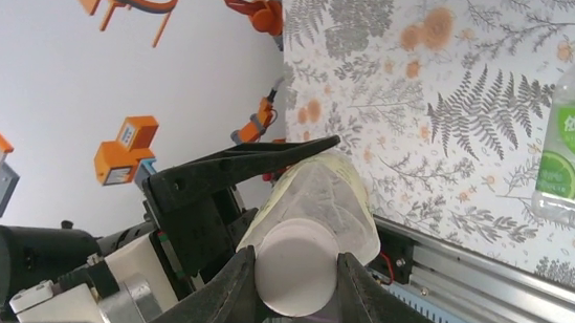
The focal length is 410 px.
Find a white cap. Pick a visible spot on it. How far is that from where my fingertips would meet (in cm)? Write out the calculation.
Where the fingertips would meet: at (297, 258), depth ≈ 14.9 cm
White cap: at (296, 254), depth ≈ 13.7 cm
Ahead = object depth - fingertip depth = 13.7 - 14.9 = -1.2 cm
Right of the fingertips ≈ 0.0 cm
Down from the fingertips ≈ -0.3 cm
Straight-line distance = √(ahead² + right² + down²) = √((-1.2)² + 0.0² + (-0.3)²) = 1.2 cm
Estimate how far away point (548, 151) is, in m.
0.343
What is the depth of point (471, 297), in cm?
50.3
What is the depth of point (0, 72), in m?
0.614
